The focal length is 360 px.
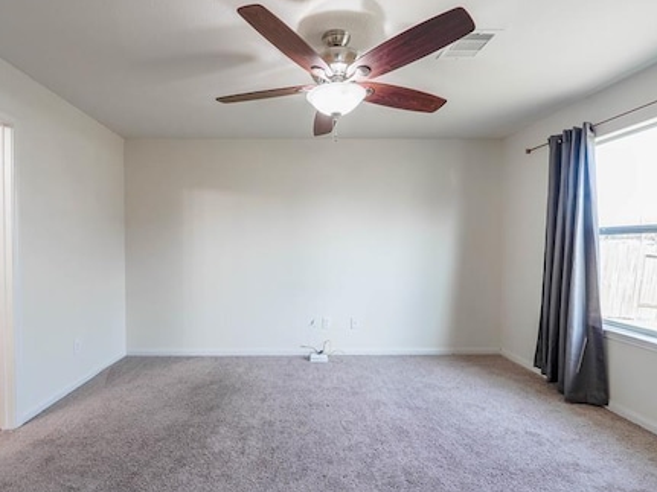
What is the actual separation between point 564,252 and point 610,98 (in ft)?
3.85

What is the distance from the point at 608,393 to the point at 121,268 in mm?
4500

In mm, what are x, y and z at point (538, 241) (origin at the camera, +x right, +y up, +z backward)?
(1980, 42, -3672)

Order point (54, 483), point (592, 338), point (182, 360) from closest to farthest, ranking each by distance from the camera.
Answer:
point (54, 483) → point (592, 338) → point (182, 360)

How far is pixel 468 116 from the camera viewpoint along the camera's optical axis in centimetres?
342

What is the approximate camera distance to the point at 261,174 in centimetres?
393

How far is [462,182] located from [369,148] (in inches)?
43.7

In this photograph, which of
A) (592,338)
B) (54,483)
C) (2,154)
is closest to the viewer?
(54,483)

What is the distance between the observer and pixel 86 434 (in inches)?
84.3

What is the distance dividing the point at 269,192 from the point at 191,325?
5.63ft

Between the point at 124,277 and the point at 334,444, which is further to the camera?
the point at 124,277

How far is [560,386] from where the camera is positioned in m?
3.10

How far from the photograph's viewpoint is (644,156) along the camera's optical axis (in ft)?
9.21

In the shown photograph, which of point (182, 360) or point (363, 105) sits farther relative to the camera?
point (182, 360)

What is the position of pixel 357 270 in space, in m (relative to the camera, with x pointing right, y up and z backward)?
(0.29, -0.27, -4.07)

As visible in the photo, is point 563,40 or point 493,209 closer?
point 563,40

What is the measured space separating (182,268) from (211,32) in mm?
2614

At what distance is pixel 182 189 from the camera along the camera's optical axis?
151 inches

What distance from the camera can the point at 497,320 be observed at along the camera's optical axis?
4255 mm

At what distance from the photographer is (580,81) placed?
109 inches

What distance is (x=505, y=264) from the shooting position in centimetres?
418

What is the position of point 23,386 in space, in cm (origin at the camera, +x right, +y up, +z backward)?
(-210, -96, -223)

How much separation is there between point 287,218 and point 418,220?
4.82 feet
